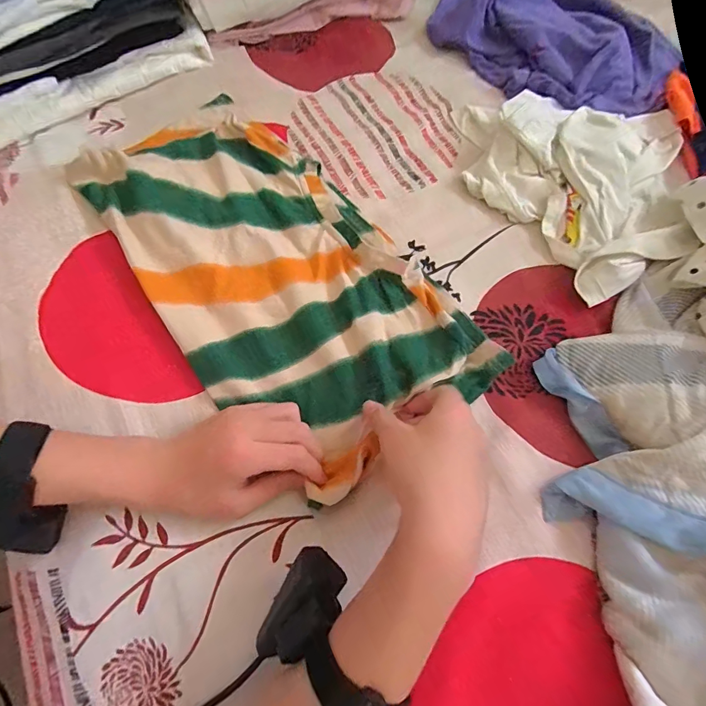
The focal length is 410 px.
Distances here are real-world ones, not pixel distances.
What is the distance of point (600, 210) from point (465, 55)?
341mm

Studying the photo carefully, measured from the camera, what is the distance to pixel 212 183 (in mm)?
480

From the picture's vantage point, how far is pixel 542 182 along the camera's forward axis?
1.558 ft

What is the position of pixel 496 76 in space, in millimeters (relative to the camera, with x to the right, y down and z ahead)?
(213, -412, 593)

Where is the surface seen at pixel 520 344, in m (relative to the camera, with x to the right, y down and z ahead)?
(0.171, -0.009, 0.416)

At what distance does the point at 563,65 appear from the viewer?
0.544 metres

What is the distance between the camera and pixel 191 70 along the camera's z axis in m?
0.558

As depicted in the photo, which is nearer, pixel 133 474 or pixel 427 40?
pixel 133 474

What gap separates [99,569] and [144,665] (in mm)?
76

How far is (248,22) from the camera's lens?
0.569m

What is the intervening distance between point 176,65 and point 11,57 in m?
0.185

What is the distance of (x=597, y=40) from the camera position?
0.538m

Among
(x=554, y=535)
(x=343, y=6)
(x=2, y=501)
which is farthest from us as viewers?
(x=343, y=6)

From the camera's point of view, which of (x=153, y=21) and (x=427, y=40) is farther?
(x=427, y=40)

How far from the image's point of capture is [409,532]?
254 mm

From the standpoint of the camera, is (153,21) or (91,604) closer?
(91,604)

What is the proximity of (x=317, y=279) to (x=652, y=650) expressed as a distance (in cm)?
39.9

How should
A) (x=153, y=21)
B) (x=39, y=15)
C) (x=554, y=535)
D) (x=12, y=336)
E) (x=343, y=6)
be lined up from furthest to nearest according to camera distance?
(x=343, y=6), (x=153, y=21), (x=39, y=15), (x=12, y=336), (x=554, y=535)

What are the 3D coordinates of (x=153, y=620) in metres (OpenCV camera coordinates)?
(-0.148, 0.199, 0.309)

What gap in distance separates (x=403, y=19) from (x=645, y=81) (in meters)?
0.374

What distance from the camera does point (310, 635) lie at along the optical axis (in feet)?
0.829

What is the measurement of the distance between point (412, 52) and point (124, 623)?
763 mm

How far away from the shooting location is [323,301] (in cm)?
41.1
